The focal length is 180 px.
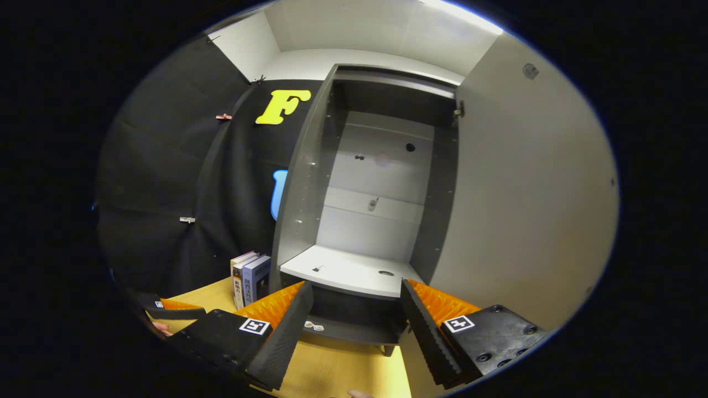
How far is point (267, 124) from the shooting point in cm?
81.3

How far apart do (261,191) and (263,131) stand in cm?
38.6

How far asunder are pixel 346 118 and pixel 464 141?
0.492m

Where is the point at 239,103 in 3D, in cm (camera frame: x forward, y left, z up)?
(80.7, 76.7, 75.7)

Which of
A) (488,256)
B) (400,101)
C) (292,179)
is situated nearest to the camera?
(488,256)

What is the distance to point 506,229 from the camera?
0.573ft

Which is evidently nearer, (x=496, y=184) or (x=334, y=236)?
(x=496, y=184)

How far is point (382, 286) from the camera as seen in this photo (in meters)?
0.364

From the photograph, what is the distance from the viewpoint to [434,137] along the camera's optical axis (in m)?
0.618

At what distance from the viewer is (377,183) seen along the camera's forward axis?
63.1cm

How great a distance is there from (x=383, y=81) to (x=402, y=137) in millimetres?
296

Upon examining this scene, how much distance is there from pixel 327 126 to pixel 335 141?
0.395ft

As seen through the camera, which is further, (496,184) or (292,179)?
(292,179)

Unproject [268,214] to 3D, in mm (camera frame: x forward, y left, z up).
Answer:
(767, 409, -61)

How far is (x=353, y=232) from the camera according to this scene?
0.623 metres

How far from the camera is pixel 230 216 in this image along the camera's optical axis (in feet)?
2.478

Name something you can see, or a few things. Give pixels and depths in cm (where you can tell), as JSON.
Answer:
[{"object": "bare cabinet shelf", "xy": [348, 273], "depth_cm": 40.9}, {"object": "open door", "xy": [526, 210]}]

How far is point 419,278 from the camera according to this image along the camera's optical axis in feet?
1.430
